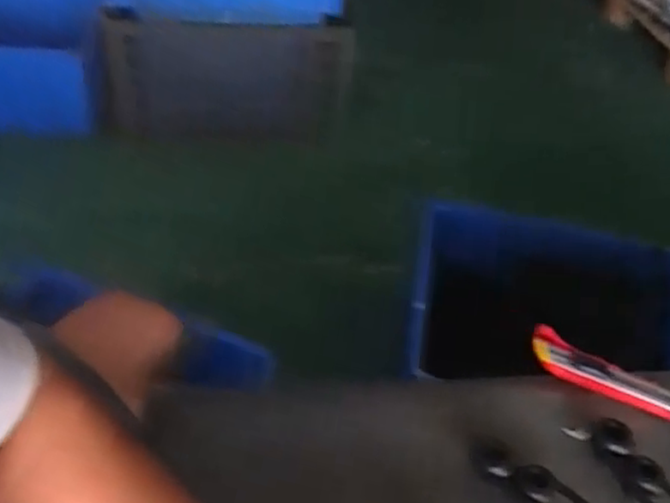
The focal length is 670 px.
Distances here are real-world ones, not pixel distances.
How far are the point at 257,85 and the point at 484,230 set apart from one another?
0.60 metres

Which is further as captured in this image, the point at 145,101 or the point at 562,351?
the point at 145,101

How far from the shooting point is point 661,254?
1432 millimetres

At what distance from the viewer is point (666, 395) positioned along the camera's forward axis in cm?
58.5

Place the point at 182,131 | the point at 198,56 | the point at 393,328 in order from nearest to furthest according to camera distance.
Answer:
the point at 198,56 → the point at 182,131 → the point at 393,328

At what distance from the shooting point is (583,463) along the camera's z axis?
554mm

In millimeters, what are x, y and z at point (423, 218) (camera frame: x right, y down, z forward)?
(207, -77, 1559)

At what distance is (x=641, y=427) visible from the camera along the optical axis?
59.5 cm

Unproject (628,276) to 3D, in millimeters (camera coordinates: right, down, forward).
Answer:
(643, 55, 1448)

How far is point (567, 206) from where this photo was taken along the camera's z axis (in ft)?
6.19

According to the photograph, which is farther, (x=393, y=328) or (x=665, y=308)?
(x=393, y=328)

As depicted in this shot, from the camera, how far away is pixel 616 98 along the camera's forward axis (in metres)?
1.95

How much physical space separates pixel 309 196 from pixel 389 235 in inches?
8.68

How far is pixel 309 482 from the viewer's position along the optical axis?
0.52m

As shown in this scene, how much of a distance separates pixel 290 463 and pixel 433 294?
118.7 cm

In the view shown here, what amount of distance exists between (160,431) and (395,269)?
47.72 inches

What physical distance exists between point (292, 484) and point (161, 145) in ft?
4.03

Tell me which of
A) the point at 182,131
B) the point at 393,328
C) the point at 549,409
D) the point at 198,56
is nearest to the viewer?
the point at 549,409

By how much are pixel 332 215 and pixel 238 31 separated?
509 millimetres

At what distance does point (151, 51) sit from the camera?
143.0 cm

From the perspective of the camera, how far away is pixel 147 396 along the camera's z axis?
0.55 m

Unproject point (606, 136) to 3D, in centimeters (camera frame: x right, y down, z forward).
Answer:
(79.9, -33.9, 194.1)

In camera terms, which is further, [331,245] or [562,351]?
[331,245]
